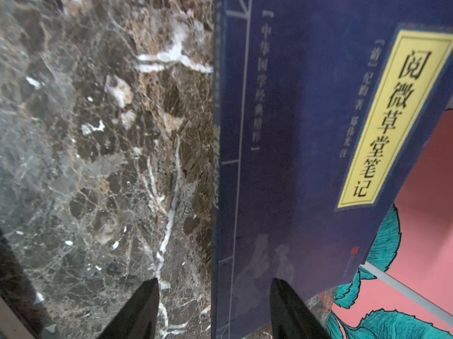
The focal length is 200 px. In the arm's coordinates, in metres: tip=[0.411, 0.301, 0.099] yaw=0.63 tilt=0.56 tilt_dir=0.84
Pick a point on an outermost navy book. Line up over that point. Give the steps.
Outermost navy book: pixel (338, 69)
Spot straight below the gripper: (156, 212)
Offset right in the picture ≈ 0.067 m
Offset up in the picture ≈ 0.091 m
Picture right, in the arm's axes = (cos(yaw), sin(yaw)) = (cos(0.63), sin(0.63)) = (0.808, 0.589)
Picture up, in the arm's axes = (-sin(yaw), cos(yaw)) = (-0.589, 0.808)
Move = offset right * picture right + offset up * picture up = 0.067 * (0.808, 0.589) + 0.091 * (-0.589, 0.808) = (0.001, 0.113) m
Target = tip + move = (0.411, 0.301) + (0.001, 0.113) = (0.412, 0.414) m
Distance to move = sqrt(0.001^2 + 0.113^2) = 0.113 m
Lined up already (within 0.02 m)? 0.113 >= 0.02, so no
